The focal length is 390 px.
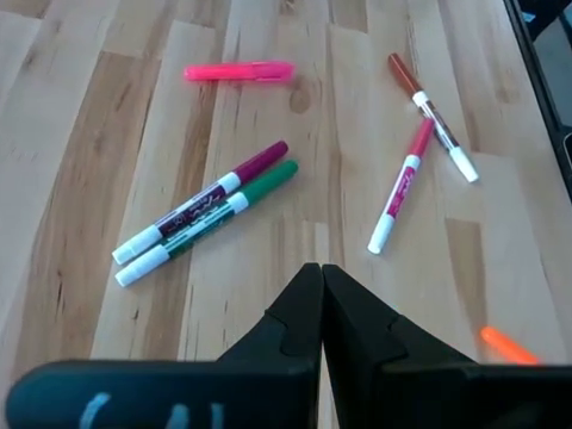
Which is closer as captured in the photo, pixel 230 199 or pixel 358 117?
pixel 230 199

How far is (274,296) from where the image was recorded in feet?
0.77

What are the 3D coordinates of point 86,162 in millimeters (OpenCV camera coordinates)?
(-127, -33, 246)

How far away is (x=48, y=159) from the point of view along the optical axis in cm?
24.1

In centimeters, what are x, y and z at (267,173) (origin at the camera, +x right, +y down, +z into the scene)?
(-1.3, -2.8, 26.6)

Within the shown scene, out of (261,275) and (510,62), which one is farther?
(510,62)

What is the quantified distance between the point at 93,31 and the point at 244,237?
0.20 metres

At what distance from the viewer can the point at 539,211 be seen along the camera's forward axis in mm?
319

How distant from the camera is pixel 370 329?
68mm

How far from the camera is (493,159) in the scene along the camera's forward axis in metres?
0.33

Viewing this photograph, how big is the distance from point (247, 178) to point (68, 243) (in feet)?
0.37

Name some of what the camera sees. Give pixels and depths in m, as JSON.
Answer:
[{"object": "pink marker", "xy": [400, 190], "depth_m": 0.285}, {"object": "pink highlighter", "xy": [238, 72], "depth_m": 0.300}, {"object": "brown-capped marker", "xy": [430, 113], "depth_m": 0.330}, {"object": "green marker", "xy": [205, 221], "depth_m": 0.238}]

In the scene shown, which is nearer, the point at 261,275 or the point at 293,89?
the point at 261,275

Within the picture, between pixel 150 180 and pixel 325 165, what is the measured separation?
124mm

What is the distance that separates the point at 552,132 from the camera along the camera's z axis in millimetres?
368

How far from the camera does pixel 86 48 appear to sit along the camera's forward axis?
0.933ft

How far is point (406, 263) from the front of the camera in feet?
0.88

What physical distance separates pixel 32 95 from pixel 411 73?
1.011 feet
